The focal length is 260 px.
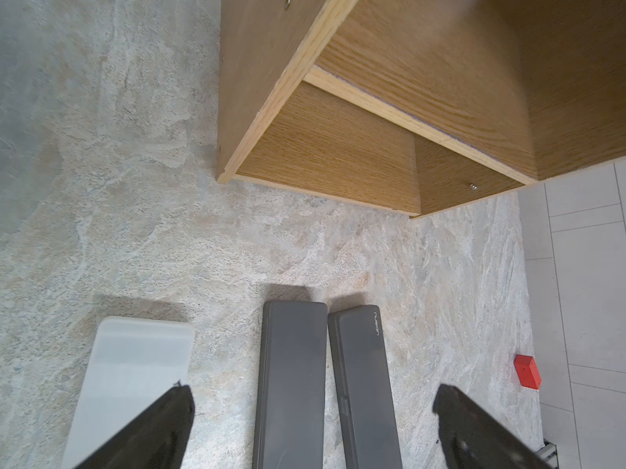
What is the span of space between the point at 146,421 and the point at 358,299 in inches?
11.57

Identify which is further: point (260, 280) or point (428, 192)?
point (428, 192)

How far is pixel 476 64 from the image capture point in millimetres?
241

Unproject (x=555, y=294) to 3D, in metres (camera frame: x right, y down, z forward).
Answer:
(0.579, 0.134, 0.610)

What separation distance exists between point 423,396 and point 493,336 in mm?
236

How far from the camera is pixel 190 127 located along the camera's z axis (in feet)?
0.874

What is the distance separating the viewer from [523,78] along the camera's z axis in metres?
0.301

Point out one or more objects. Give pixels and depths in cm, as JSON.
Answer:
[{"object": "shelf", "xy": [357, 154], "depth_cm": 35.1}]

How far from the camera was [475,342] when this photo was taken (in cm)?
47.3

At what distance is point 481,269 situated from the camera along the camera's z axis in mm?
524

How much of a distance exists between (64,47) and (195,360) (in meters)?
0.270

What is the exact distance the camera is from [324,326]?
0.927 ft

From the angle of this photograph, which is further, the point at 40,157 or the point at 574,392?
the point at 574,392

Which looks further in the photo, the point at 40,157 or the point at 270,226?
the point at 270,226

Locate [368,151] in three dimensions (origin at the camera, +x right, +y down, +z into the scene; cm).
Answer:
(7.7, -10.7, 36.5)

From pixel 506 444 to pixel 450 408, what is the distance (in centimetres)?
2.0

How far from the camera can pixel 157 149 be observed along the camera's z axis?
0.812 feet

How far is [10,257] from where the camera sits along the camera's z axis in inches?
7.39
